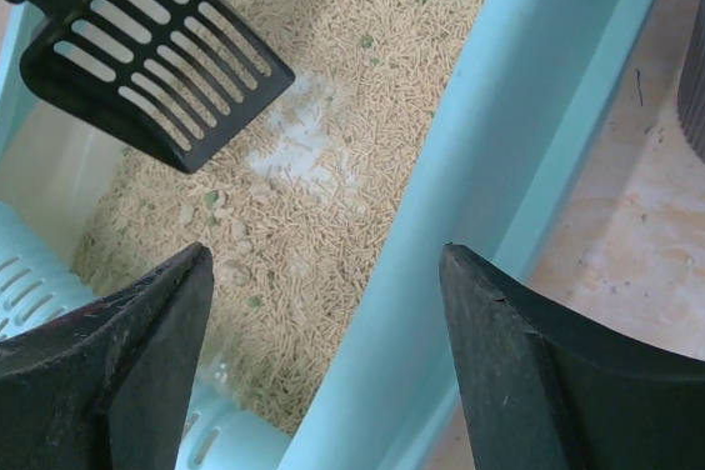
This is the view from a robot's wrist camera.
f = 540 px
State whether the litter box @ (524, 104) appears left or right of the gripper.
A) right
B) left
A

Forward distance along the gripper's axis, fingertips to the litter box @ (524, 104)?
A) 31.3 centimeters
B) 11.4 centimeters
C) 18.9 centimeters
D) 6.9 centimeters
D

